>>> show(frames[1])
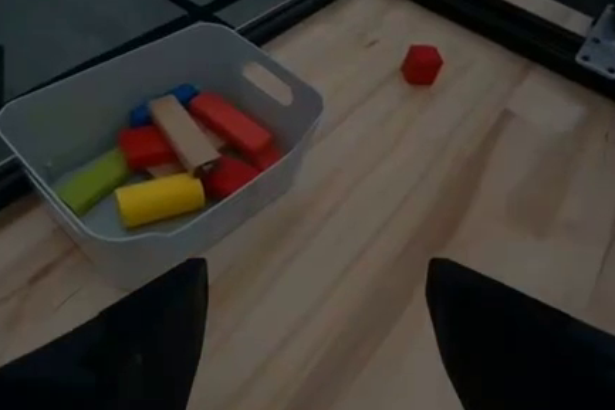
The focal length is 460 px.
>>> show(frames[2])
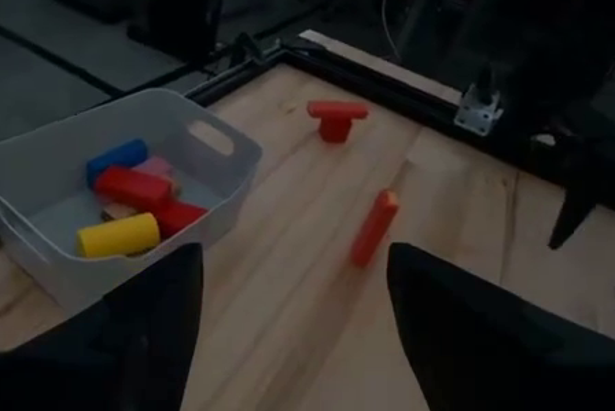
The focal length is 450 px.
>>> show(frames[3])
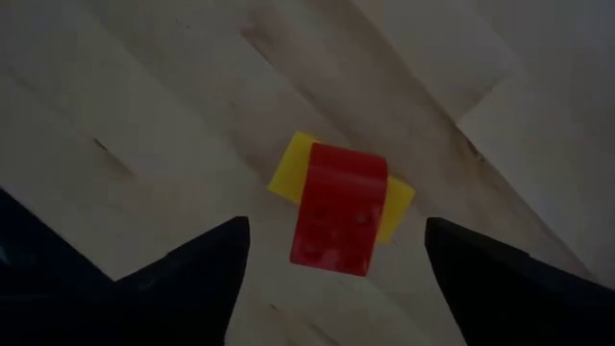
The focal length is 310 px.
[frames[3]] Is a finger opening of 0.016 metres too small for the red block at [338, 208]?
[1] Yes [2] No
[1] Yes
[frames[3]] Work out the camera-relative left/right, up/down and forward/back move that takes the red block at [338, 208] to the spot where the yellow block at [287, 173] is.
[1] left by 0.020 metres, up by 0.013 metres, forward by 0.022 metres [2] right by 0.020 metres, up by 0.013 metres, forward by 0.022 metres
[1] left by 0.020 metres, up by 0.013 metres, forward by 0.022 metres
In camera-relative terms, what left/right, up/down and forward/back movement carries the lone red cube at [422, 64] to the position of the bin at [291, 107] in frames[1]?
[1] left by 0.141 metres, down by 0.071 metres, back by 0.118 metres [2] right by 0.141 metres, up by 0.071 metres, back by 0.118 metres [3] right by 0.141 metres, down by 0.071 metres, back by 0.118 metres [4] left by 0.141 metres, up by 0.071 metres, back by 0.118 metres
[1] left by 0.141 metres, down by 0.071 metres, back by 0.118 metres
